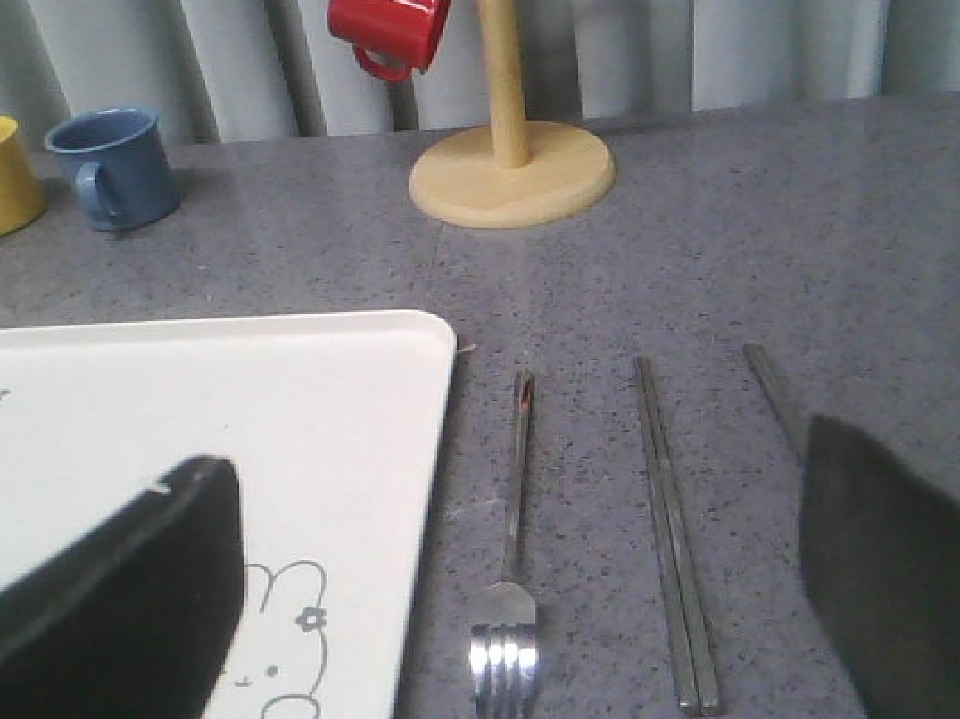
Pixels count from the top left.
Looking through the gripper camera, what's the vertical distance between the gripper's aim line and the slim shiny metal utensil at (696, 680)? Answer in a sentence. I'd say 16.9cm down.
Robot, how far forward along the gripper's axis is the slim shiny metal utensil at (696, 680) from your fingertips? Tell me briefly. Still 14.0cm.
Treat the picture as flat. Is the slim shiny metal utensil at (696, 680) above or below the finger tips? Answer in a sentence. The slim shiny metal utensil at (696, 680) appears below the finger tips in the picture.
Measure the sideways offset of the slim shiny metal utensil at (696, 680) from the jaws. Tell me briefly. Roughly 6.1cm right.
